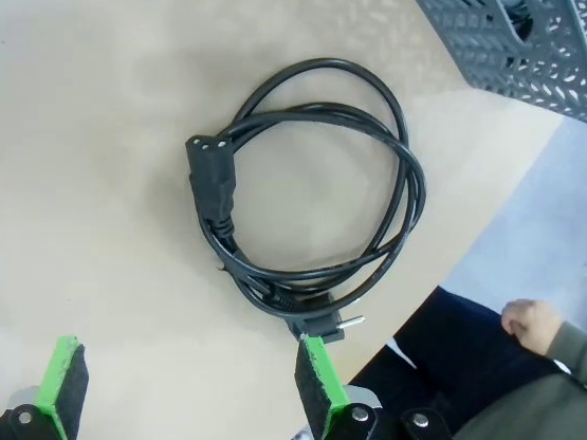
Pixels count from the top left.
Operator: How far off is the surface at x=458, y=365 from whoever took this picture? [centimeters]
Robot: 56.8 cm
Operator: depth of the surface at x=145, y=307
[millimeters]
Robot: 235 mm
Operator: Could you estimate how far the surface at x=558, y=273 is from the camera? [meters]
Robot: 2.044 m
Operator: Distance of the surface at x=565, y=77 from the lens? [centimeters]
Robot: 16.6 cm
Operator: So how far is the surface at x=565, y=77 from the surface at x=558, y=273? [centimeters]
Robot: 247.1 cm
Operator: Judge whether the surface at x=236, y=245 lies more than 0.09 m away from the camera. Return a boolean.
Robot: true
